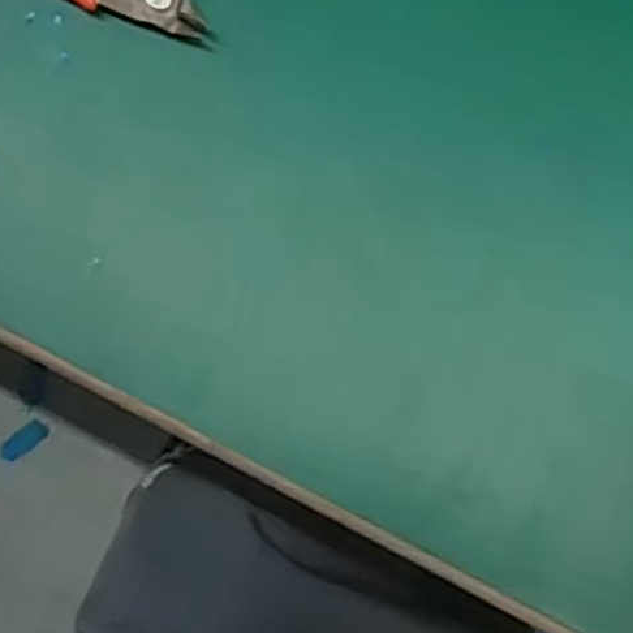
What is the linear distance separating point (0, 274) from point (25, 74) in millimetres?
61

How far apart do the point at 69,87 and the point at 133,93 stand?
0.019 meters

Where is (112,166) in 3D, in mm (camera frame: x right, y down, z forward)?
(-60, -45, 270)

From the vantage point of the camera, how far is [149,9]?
266 mm

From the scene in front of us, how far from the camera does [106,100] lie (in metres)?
0.272

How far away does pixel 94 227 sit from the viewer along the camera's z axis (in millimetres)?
267

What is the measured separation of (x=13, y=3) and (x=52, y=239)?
74mm

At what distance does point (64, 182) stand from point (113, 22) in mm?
51

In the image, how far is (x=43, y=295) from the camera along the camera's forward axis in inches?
10.31

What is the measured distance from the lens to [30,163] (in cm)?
27.1

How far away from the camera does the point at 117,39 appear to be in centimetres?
27.2

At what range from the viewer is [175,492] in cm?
44.6

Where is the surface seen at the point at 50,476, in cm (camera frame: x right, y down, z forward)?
(-29.6, 17.5, 104.7)

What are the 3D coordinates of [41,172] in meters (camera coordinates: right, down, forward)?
(-0.082, -0.043, 0.271)

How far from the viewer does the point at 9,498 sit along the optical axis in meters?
1.038

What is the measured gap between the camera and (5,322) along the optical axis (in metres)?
0.261
